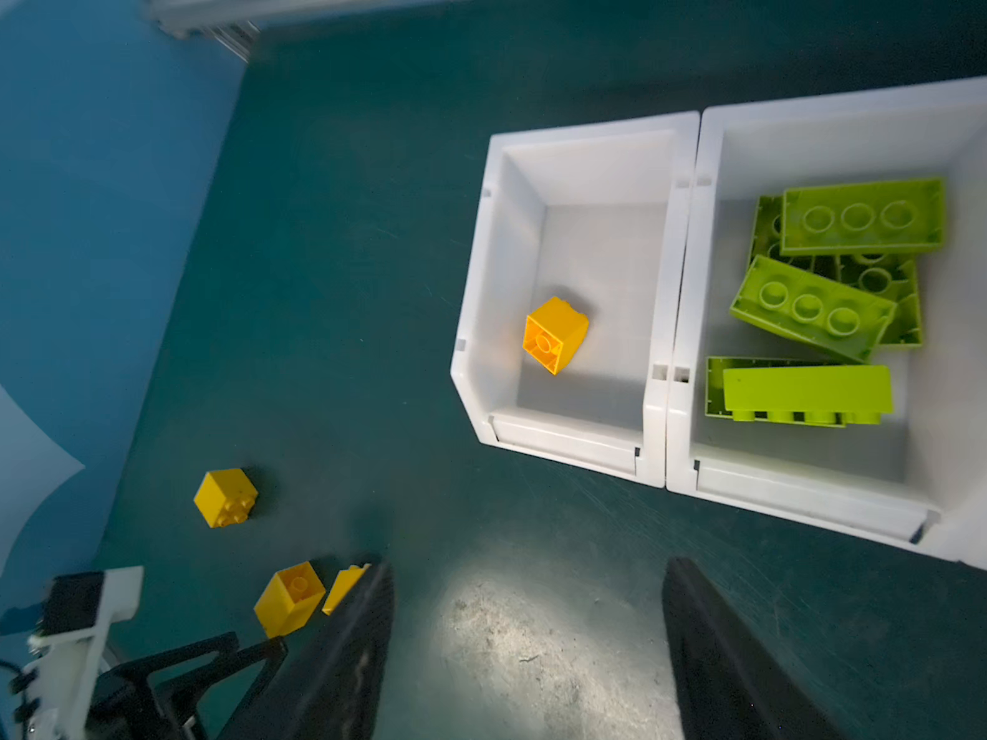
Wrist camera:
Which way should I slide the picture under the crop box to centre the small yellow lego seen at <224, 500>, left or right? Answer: right
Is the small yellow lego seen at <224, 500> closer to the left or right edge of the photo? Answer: left
